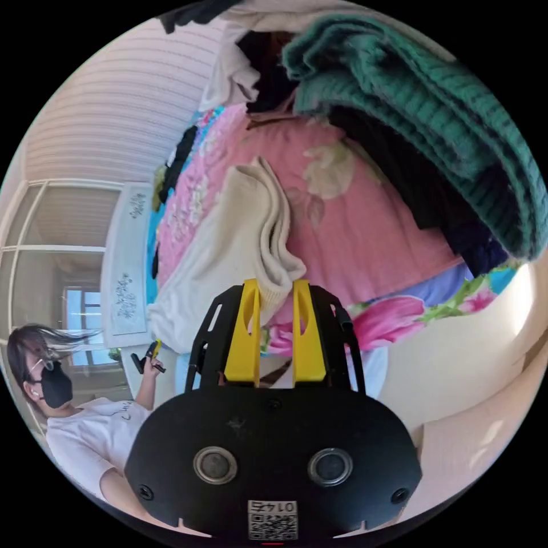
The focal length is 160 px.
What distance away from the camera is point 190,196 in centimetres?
47.8

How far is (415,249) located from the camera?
10.9 centimetres

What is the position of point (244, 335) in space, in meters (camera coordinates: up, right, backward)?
(-0.027, -0.016, -0.076)

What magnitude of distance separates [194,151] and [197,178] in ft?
0.982

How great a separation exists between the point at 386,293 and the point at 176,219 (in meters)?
0.743

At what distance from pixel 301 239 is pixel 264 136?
232 mm

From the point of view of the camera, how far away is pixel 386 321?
0.143m

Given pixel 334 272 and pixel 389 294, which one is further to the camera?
pixel 334 272

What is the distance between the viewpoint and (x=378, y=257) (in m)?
0.134

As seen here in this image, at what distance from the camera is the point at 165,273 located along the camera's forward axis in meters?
0.645

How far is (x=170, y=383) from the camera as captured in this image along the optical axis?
1084 mm

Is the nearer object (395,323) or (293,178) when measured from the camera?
(395,323)

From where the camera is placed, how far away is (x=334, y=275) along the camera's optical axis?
0.544 feet

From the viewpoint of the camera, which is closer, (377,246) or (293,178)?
(377,246)

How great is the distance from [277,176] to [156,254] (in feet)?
3.169

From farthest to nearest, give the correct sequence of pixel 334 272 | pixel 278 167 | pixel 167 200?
pixel 167 200 → pixel 278 167 → pixel 334 272

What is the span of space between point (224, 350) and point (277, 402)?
0.111 ft

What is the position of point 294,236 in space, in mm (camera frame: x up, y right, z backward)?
(55, 23, -192)

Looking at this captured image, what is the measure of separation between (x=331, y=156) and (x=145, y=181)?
214.2cm

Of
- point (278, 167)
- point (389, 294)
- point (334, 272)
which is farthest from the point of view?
point (278, 167)

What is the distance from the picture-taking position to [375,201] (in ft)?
0.421

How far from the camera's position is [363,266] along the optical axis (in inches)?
5.74

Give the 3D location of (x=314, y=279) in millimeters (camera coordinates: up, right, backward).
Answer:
(2, 44, -180)
